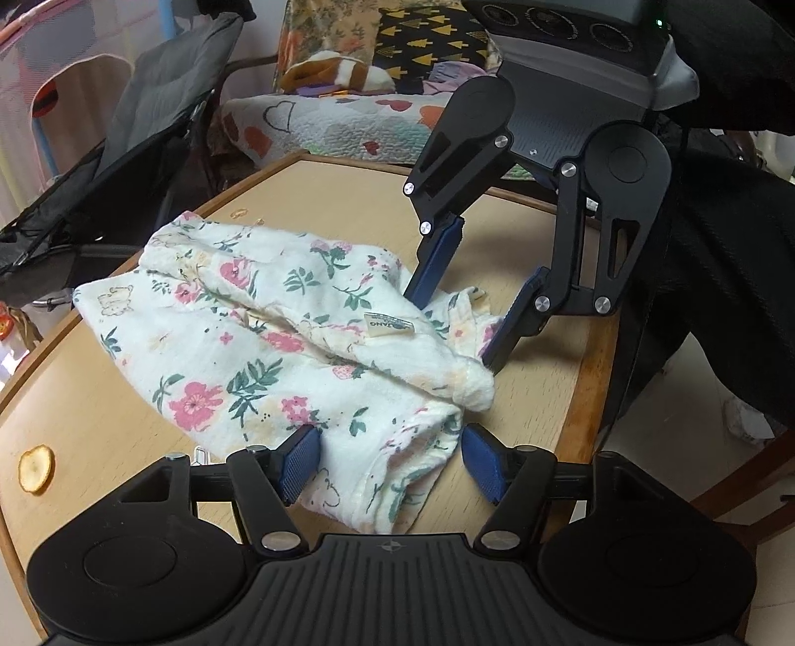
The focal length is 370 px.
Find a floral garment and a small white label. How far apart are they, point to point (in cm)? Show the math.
Floral garment: at (278, 343), depth: about 17.4 cm
Small white label: at (388, 326), depth: about 15.8 cm
Gap across the image: about 5.3 cm
Depth gap = 17.4 - 15.8 = 1.6 cm
Total distance = sqrt(gap across the image^2 + depth gap^2) = sqrt(5.3^2 + 1.6^2) = 5.5 cm
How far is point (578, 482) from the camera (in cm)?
8.3
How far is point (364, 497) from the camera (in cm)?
12.4
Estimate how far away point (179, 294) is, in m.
0.20
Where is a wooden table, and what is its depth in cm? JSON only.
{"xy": [90, 417], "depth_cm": 17.2}
